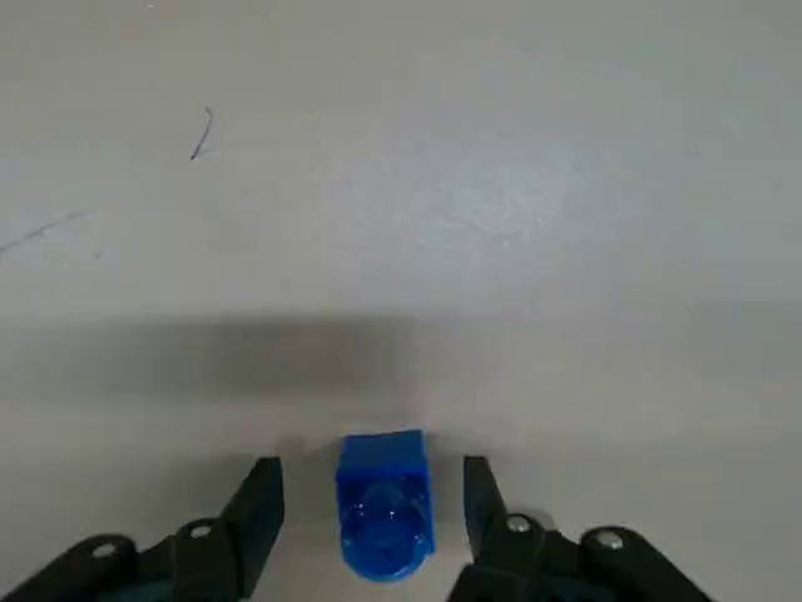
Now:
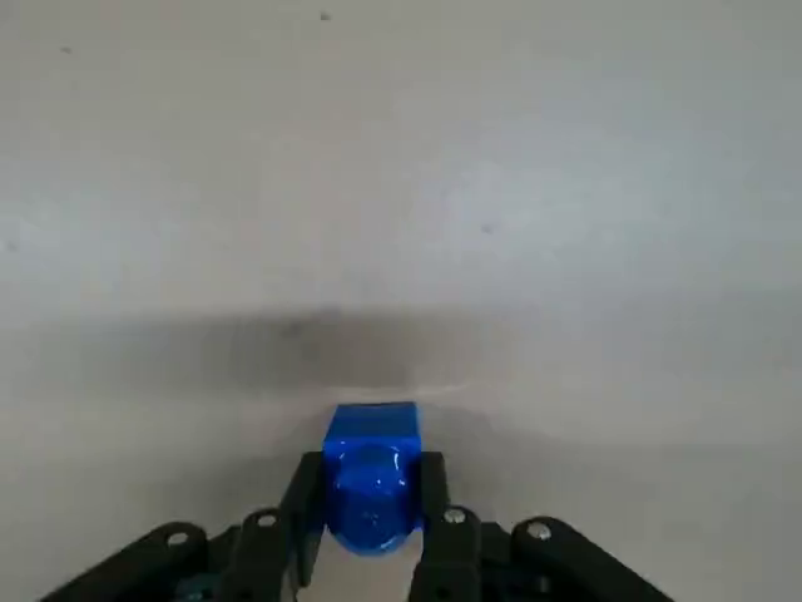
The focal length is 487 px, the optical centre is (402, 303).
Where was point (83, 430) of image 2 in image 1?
out of view
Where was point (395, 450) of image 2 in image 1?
moved
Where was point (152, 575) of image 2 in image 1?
on the gripper
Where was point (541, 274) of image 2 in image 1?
[245, 193]
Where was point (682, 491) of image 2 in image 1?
[389, 419]
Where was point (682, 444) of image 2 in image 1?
[389, 372]
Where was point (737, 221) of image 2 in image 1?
[443, 144]
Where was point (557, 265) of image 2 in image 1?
[261, 184]
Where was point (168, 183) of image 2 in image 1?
out of view
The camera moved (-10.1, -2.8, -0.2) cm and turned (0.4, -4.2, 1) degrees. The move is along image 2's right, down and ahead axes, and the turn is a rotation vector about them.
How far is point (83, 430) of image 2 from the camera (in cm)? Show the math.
Match in image 1: out of view, so can't triangulate
Depth ~ 19.9 cm
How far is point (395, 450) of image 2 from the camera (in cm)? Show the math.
Match in image 1: it moved, so can't triangulate
Depth ~ 14.5 cm
